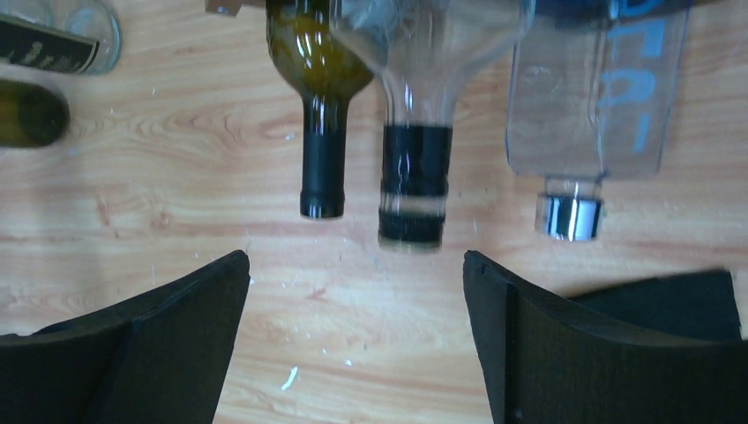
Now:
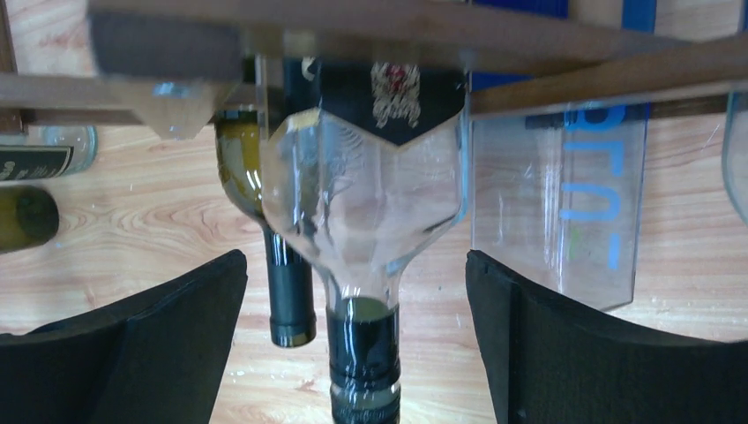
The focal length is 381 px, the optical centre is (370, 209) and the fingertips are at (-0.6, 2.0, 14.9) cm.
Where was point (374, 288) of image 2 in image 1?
[432, 100]
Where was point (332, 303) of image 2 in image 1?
[389, 114]
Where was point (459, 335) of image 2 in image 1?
[473, 242]
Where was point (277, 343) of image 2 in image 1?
[306, 214]
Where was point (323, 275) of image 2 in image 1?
[388, 84]
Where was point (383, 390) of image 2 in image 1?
[434, 200]
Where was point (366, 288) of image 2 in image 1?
[425, 99]
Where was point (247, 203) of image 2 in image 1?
[295, 71]
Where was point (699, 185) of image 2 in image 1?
[723, 93]
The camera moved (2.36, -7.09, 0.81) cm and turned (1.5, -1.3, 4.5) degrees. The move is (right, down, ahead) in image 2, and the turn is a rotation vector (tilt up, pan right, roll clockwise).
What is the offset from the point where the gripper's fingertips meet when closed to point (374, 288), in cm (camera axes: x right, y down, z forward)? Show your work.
Same point in image 1: (432, 100)
Lens distortion: small
Without the rotation = (432, 100) rotated by (-1.5, 1.3, -4.5) degrees = (432, 105)
Parallax in y = 105 - 288 = -183 px
Pixels from centre = 105 - 209 = -104 px
Depth = (focal length * move down - pixels from centre * move ahead) / parallax = (381 * (-7.09) - (-104) * 0.81) / (-183) = (-2701.29 - (-84.24)) / (-183) = -2617.05 / (-183) = 14.3 cm
Right of the camera = (x - centre x) * depth / focal length = (374 - 370) * 14.3 / 381 = 0.2 cm
Down from the camera = (y - centre y) * depth / focal length = (288 - 209) * 14.3 / 381 = 3.0 cm
From the fingertips = (right, down, depth) - fingertips = (0.2, 3.0, 14.3) - (-0.6, 2.0, 14.9) = (0.8, 1.0, -0.6) cm
If I closed now, would that point be between the fingertips? yes
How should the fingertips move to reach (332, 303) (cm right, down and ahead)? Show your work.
Same point in image 1: (389, 114)
Lens distortion: small
Without the rotation = (389, 114) rotated by (-1.5, 1.3, -4.5) degrees = (390, 123)
Parallax in y = 123 - 303 = -180 px
Pixels from centre = 123 - 209 = -86 px
Depth = (focal length * move down - pixels from centre * move ahead) / parallax = (381 * (-7.09) - (-86) * 0.81) / (-180) = (-2701.29 - (-69.66)) / (-180) = -2631.63 / (-180) = 14.6 cm
Right of the camera = (x - centre x) * depth / focal length = (332 - 370) * 14.6 / 381 = -1.5 cm
Down from the camera = (y - centre y) * depth / focal length = (303 - 209) * 14.6 / 381 = 3.6 cm
From the fingertips = (right, down, depth) - fingertips = (-1.5, 3.6, 14.6) - (-0.6, 2.0, 14.9) = (-0.9, 1.6, -0.3) cm
If I closed now, would that point be between the fingertips? yes
